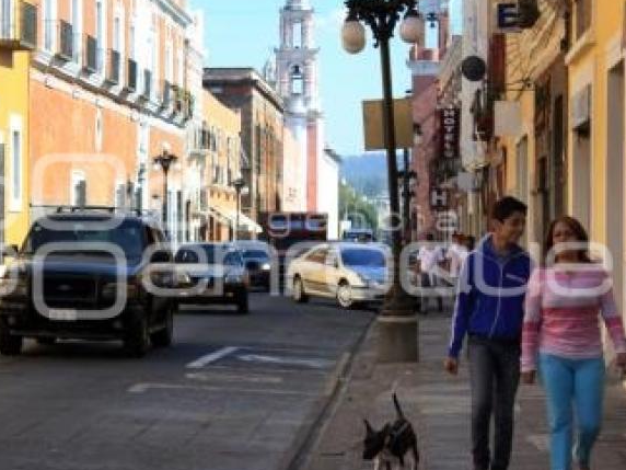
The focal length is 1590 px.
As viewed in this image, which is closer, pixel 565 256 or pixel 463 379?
pixel 565 256

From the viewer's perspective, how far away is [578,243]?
9.31 meters

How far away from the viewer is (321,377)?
19125mm

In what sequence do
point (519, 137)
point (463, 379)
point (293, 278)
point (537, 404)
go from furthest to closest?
point (293, 278) > point (519, 137) > point (463, 379) > point (537, 404)

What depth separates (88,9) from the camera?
4814 cm

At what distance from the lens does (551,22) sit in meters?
25.0

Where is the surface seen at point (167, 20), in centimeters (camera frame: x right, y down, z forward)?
(-588, -870, 6446)

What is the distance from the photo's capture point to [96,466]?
1085 centimetres

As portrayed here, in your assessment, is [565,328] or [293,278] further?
[293,278]

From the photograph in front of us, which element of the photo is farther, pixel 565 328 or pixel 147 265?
pixel 147 265

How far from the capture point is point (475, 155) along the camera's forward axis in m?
46.2

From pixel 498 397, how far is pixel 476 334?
0.40 meters

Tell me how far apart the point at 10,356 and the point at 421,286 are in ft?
58.9

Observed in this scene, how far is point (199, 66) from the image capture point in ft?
249

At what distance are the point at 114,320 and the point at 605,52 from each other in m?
6.80

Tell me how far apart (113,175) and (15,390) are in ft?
120

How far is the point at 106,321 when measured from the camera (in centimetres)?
1981

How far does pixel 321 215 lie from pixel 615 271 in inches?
2002

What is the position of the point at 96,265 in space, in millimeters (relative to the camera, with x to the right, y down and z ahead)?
(-2726, 387, 20028)

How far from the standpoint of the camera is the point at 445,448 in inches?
473

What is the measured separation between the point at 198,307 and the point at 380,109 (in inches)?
596

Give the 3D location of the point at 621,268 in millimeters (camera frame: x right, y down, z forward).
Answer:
(3423, 377, 17847)

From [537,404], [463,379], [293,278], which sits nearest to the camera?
[537,404]
